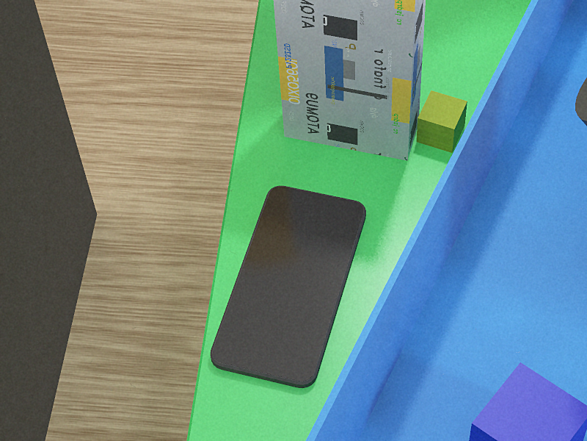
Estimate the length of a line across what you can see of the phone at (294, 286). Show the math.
Real span ≈ 7.7 cm
Endpoints: (239, 270), (340, 300)
Span in pixels = √((340 − 239)² + (300 − 270)²) = 105 px
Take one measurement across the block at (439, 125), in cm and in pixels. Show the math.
Real span ≈ 4.0 cm
Endpoints: (433, 146), (449, 95)
Span in pixels = √((449 − 433)² + (146 − 95)²) = 53 px
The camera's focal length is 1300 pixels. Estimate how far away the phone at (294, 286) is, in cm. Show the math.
Distance from the camera = focal length × real span ÷ span in pixels = 1300 × 7.7 ÷ 105 = 95.3 cm
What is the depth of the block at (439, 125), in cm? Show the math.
Distance from the camera = focal length × real span ÷ span in pixels = 1300 × 4.0 ÷ 53 = 98.1 cm
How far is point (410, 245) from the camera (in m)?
0.812
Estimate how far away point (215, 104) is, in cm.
213.0
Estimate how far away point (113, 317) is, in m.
1.910
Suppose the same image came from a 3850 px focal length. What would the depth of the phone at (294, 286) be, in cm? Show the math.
Distance from the camera = focal length × real span ÷ span in pixels = 3850 × 7.7 ÷ 105 = 282.3 cm
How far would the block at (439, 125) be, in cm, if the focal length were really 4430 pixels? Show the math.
Distance from the camera = focal length × real span ÷ span in pixels = 4430 × 4.0 ÷ 53 = 334.3 cm
